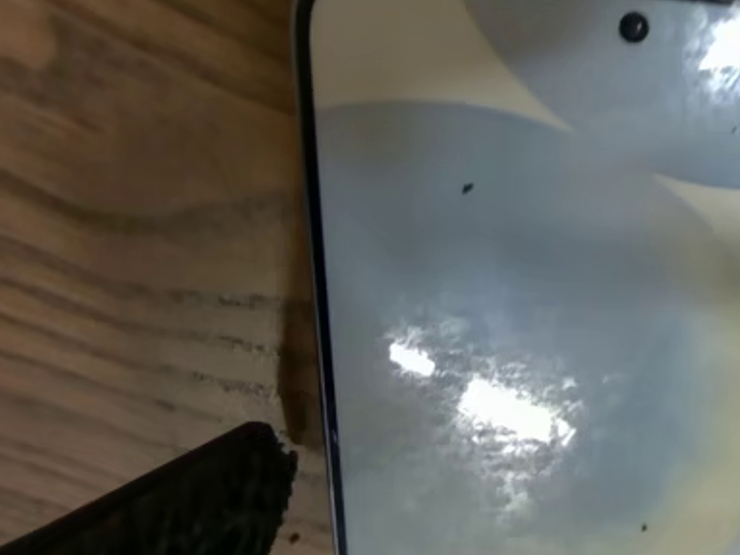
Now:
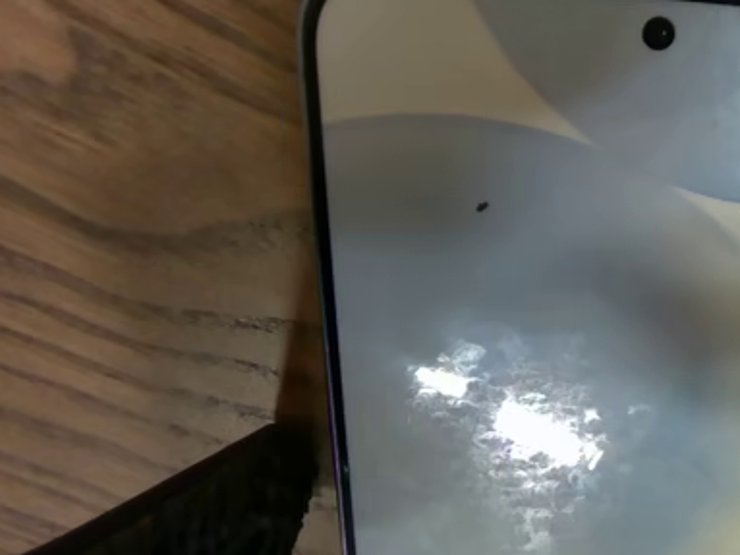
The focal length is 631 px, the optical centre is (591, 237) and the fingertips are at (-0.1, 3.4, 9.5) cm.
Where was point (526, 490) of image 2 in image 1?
[507, 454]
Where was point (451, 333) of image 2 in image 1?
[437, 308]
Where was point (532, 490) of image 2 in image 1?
[512, 454]
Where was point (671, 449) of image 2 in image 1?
[641, 414]
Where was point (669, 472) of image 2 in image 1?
[640, 435]
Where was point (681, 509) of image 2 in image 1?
[651, 470]
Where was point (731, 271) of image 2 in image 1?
[698, 248]
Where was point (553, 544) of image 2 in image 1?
[532, 504]
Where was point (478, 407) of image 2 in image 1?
[462, 376]
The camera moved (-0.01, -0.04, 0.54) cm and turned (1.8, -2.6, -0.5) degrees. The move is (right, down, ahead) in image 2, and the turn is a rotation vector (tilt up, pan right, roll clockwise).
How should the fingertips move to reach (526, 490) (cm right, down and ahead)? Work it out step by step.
In image 1: (507, 454)
Lens distortion: small, but there's too little parallax to triangulate reliably
Estimated depth ≈ 8.8 cm
Right of the camera = (x - centre x) * depth / focal length = (526 - 591) * 8.8 / 631 = -0.9 cm
Down from the camera = (y - centre y) * depth / focal length = (490 - 237) * 8.8 / 631 = 3.5 cm
From the fingertips = (right, down, depth) - fingertips = (-0.9, 3.5, 8.8) - (-0.1, 3.4, 9.5) = (-0.8, 0.1, -0.7) cm
Would the fingertips close on that exact spot? yes
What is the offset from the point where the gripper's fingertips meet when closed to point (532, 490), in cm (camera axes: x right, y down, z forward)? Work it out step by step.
In image 1: (512, 454)
Lens distortion: small, but there's too little parallax to triangulate reliably
Estimated depth ≈ 8.8 cm
Right of the camera = (x - centre x) * depth / focal length = (532 - 591) * 8.8 / 631 = -0.8 cm
Down from the camera = (y - centre y) * depth / focal length = (490 - 237) * 8.8 / 631 = 3.5 cm
From the fingertips = (right, down, depth) - fingertips = (-0.8, 3.5, 8.8) - (-0.1, 3.4, 9.5) = (-0.7, 0.1, -0.7) cm
Would the fingertips close on that exact spot? yes
